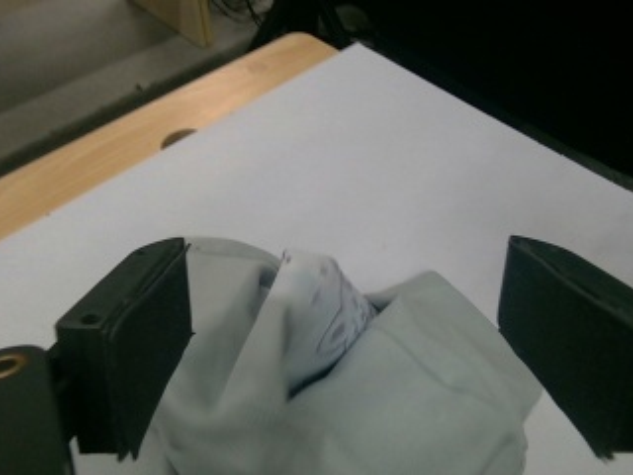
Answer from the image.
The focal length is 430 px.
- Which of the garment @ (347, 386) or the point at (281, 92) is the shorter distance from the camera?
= garment @ (347, 386)
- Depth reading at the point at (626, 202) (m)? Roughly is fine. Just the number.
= 0.39
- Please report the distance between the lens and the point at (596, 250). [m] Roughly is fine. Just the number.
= 0.36
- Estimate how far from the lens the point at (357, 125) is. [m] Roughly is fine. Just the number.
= 0.44
